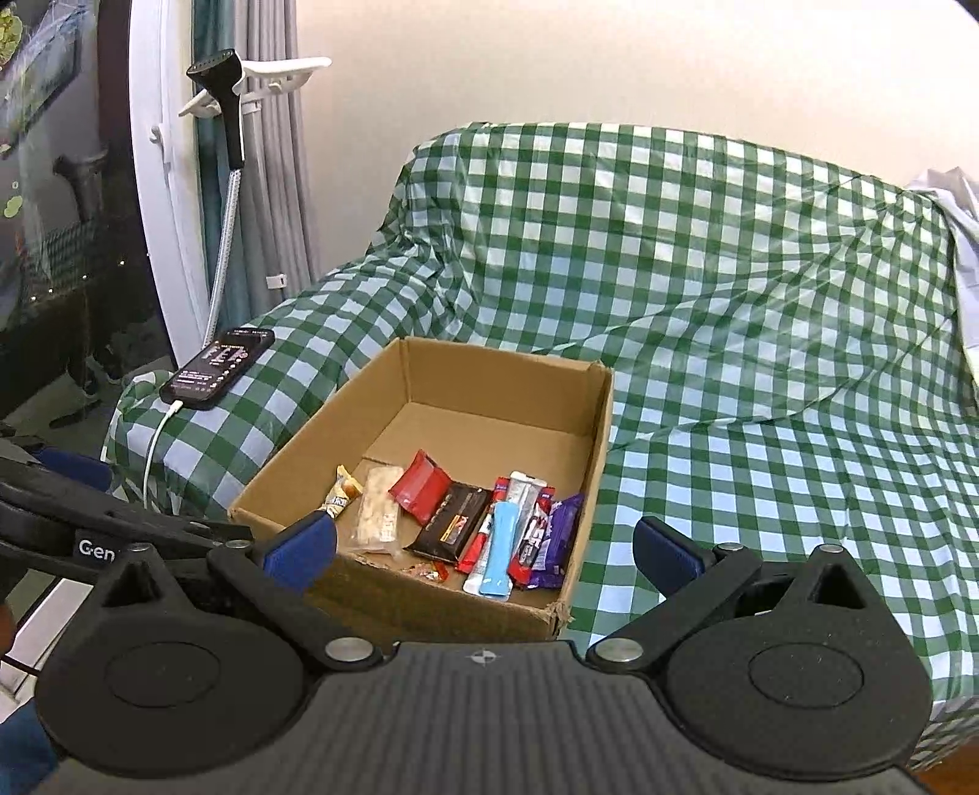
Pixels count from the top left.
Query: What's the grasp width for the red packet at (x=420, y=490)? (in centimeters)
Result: 4.8 cm
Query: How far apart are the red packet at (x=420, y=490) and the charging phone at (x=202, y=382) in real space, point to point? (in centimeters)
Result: 26.0 cm
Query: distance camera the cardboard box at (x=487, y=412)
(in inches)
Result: 24.0 in
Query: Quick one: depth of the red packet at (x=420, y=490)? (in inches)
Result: 18.1 in
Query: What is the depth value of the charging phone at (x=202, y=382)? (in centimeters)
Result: 41.3 cm
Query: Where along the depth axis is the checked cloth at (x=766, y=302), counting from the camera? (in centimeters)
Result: 65.4 cm
